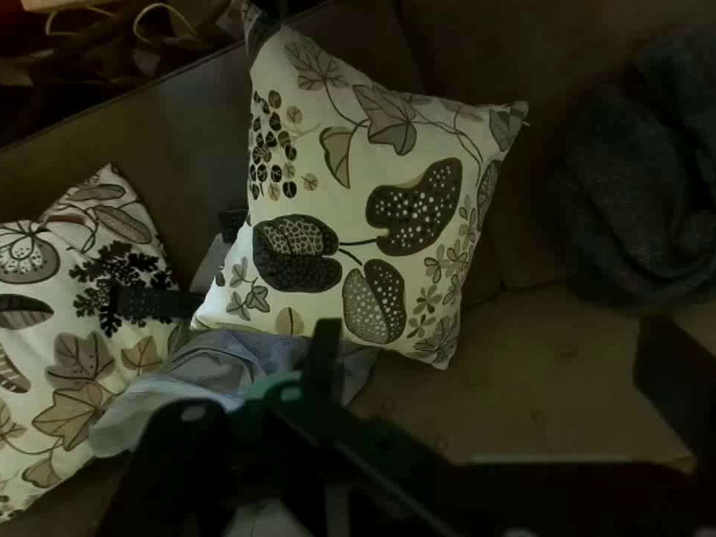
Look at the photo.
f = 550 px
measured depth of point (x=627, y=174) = 748 millimetres
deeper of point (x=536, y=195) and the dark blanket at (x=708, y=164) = Point (x=536, y=195)
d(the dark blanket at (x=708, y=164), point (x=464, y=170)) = 325 millimetres
